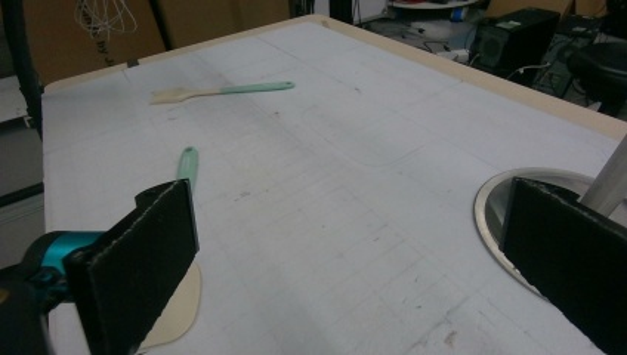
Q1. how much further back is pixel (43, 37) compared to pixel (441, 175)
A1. ~117.3 cm.

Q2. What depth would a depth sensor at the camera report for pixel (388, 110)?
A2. ~39.9 cm.

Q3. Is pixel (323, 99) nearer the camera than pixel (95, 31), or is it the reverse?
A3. Pixel (323, 99).

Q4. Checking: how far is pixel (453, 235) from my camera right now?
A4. ~25.2 cm.

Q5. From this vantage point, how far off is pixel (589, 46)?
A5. ~100.5 cm.

